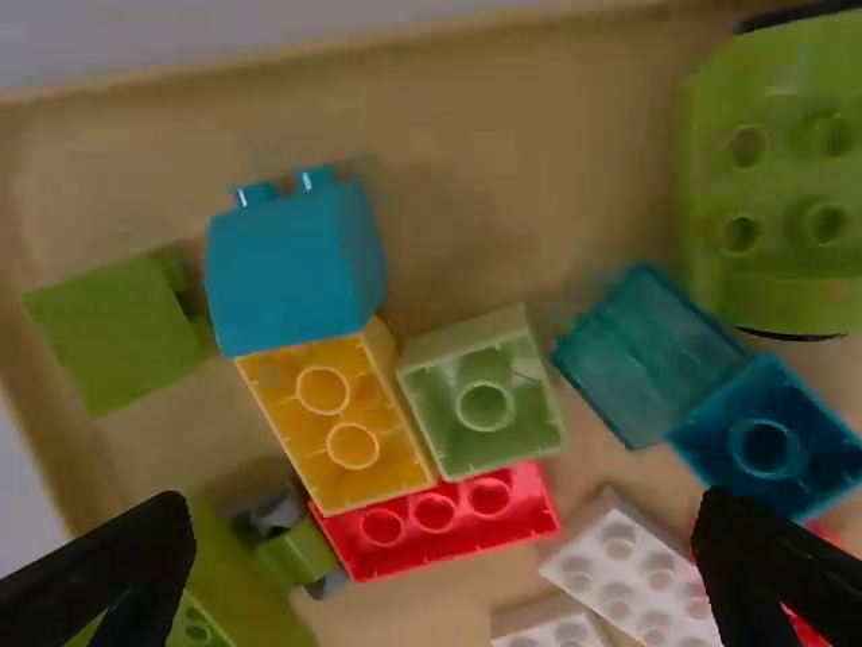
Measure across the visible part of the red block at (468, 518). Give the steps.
Physical size: about 6.7 cm
Opposite edges: (329, 543), (552, 504)
Apparent size = sqrt((552 - 329)^2 + (543 - 504)^2) = 226 px
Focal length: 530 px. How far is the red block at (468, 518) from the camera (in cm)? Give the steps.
Distance = focal length * physical size / apparent size = 530 * 6.7 / 226 = 15.7 cm
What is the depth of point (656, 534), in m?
0.154
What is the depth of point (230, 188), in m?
0.136
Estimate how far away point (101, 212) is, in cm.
14.2
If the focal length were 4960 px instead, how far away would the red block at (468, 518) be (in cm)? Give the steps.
Distance = focal length * physical size / apparent size = 4960 * 6.7 / 226 = 147.0 cm
